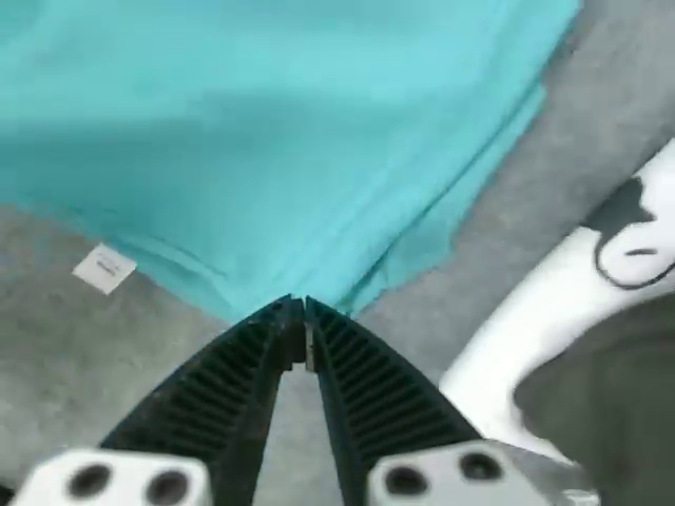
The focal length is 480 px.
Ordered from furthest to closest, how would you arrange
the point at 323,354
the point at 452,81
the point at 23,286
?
the point at 23,286 → the point at 452,81 → the point at 323,354

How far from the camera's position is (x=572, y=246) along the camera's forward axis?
0.540ft

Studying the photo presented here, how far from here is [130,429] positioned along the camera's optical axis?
8.4 cm

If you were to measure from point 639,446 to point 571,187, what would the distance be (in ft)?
0.32

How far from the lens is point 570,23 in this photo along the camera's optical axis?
0.464ft

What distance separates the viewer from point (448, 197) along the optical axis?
16.0 cm

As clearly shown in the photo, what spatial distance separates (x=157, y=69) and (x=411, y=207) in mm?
90

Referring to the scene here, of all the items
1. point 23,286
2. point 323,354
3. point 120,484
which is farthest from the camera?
point 23,286

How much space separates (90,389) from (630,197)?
234mm

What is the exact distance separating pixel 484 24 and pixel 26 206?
169 mm

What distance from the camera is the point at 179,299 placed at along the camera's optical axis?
0.644 ft

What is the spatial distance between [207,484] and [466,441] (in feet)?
0.14

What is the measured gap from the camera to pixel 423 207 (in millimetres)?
160

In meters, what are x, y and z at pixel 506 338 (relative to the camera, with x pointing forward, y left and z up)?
(0.178, -0.065, -0.034)

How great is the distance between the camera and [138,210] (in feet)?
0.56

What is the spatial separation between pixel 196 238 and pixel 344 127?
6.8cm

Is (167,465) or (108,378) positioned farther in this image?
(108,378)

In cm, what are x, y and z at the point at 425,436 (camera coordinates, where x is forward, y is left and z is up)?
(8.6, -1.7, -3.4)

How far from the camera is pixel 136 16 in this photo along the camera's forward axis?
0.14 meters

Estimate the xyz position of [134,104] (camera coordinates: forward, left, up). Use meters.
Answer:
(0.149, 0.061, 0.044)

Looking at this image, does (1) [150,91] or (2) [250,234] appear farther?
(2) [250,234]

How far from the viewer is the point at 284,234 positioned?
0.563ft

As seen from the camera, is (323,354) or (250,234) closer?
(323,354)
